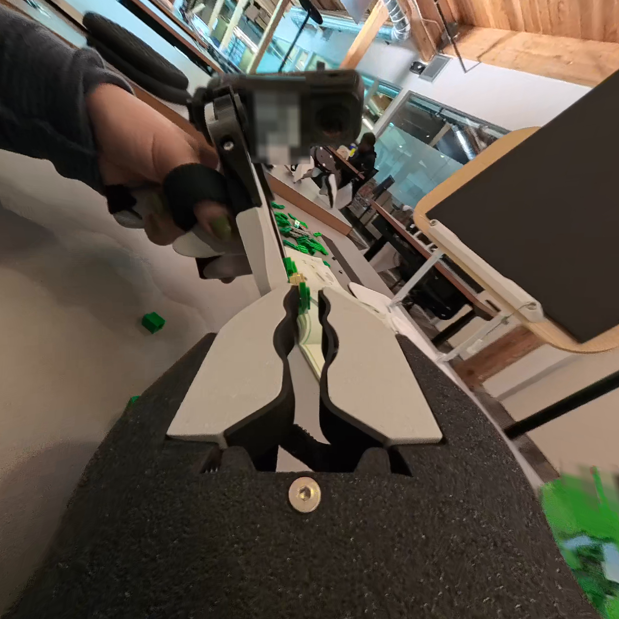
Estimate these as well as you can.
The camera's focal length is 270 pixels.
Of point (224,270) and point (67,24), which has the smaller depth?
Point (224,270)
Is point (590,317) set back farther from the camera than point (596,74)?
No
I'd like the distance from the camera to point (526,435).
295.9 centimetres
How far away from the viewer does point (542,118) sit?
336.9 centimetres
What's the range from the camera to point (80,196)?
21.6 centimetres
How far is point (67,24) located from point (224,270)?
57.9 centimetres
